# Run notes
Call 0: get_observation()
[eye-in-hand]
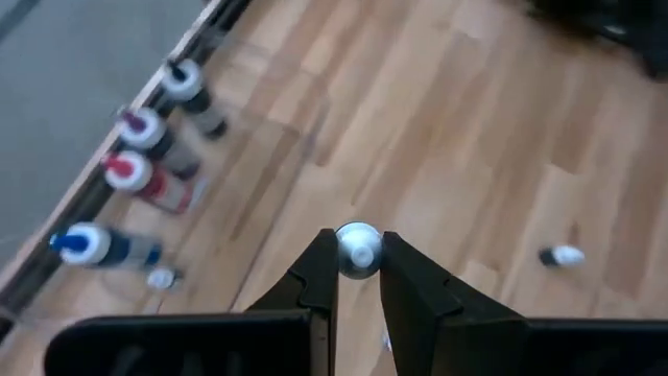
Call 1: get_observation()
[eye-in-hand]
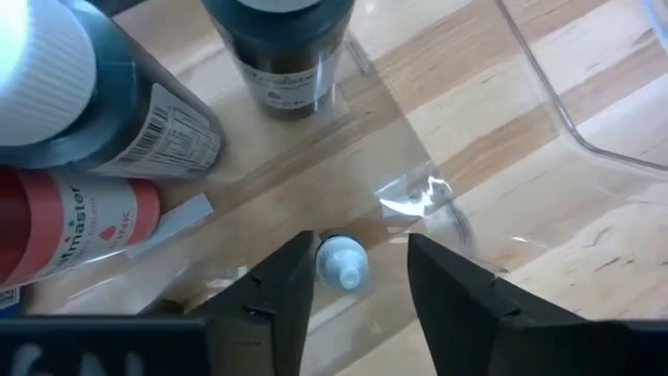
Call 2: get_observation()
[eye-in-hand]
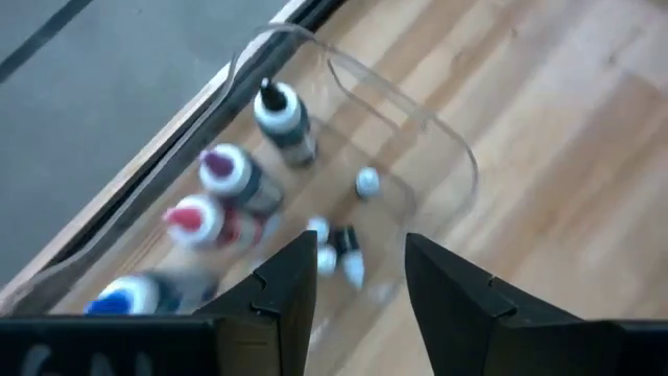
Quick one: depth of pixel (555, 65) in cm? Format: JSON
{"result_cm": 30.6}
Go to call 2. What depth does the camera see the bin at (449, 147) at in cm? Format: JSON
{"result_cm": 29.6}
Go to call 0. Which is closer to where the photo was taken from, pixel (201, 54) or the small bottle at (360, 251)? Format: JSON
{"result": "small bottle at (360, 251)"}
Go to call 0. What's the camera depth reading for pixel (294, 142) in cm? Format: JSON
{"result_cm": 38.0}
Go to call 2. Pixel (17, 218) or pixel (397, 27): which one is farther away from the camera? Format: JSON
{"result": "pixel (17, 218)"}
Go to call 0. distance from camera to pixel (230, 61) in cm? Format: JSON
{"result_cm": 40.3}
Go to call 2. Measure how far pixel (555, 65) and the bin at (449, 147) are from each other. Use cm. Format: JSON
{"result_cm": 12.7}
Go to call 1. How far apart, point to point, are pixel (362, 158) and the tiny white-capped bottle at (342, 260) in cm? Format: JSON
{"result_cm": 5.9}
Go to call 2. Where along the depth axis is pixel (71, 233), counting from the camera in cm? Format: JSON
{"result_cm": 28.8}
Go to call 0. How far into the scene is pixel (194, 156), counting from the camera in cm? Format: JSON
{"result_cm": 35.3}
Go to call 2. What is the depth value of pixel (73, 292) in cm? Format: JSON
{"result_cm": 29.0}
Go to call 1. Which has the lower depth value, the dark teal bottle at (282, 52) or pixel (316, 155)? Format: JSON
{"result": "dark teal bottle at (282, 52)"}
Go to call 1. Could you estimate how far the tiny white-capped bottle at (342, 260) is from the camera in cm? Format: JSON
{"result_cm": 10.0}
